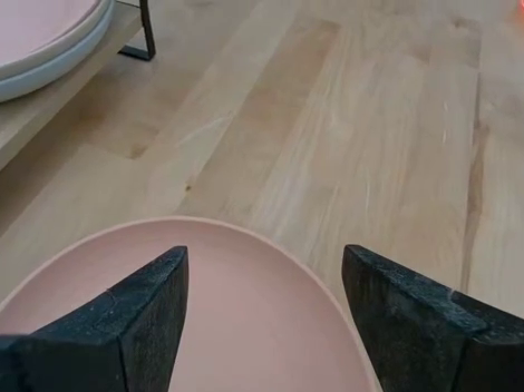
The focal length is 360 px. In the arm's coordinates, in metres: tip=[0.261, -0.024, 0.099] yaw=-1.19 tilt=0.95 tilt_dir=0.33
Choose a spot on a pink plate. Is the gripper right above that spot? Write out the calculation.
Pink plate: at (270, 345)
Where the gripper would land: (238, 348)
Gap right in the picture: about 0.018 m
Gap up in the picture: about 0.001 m
Picture right, in the arm's axes = (cos(yaw), sin(yaw)) = (cos(-1.19), sin(-1.19)) = (0.372, -0.928)
Picture up, in the arm's axes = (-sin(yaw), cos(yaw)) = (0.928, 0.372)
Move = gap right * picture right + gap up * picture up = 0.018 * (0.372, -0.928) + 0.001 * (0.928, 0.372) = (0.008, -0.016) m
Goal = tip + move = (0.261, -0.024) + (0.008, -0.016) = (0.269, -0.040) m
Length of the move = sqrt(0.008^2 + (-0.016)^2) = 0.018 m
Lined up (within 0.02 m)? 0.018 < 0.02, so yes
